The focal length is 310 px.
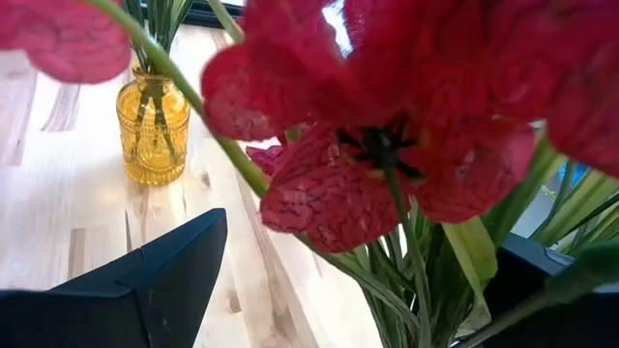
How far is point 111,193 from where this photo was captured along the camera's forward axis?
1.037ft

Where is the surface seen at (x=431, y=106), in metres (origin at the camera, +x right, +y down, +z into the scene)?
(0.022, -0.011, 0.055)

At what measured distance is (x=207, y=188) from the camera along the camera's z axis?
1.174 ft

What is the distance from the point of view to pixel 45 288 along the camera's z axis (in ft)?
0.812

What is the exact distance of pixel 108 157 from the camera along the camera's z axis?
34.3cm

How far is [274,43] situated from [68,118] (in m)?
0.411

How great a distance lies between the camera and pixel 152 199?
32.6 cm

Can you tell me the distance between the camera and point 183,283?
2.99 inches

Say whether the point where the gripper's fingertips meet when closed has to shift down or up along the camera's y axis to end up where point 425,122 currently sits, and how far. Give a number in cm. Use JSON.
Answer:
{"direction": "up", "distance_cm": 2.7}

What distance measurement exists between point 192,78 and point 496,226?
1.593 feet

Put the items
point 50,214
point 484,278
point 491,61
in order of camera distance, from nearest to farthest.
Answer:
point 491,61
point 484,278
point 50,214

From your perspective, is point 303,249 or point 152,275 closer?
point 152,275

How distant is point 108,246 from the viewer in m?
0.283

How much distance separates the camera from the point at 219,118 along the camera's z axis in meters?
0.061

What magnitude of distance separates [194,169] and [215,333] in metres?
0.182

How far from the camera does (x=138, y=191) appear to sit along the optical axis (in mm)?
327

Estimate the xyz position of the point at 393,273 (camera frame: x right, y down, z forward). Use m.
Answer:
(0.024, 0.028, 0.087)

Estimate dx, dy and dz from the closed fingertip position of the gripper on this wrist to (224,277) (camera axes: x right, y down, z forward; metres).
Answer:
(-0.089, 0.082, 0.188)

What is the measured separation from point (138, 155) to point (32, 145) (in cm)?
12.1

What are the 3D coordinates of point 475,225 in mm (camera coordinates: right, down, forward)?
(36, 11, 66)

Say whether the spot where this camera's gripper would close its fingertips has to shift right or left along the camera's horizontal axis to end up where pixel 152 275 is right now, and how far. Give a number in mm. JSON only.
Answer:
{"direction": "left", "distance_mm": 42}

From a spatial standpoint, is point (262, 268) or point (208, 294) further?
point (262, 268)

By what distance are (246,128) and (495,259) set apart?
0.212ft

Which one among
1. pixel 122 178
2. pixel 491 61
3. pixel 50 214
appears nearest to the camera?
pixel 491 61

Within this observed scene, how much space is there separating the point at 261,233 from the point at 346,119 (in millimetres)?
300

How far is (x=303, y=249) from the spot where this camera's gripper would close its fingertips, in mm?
244
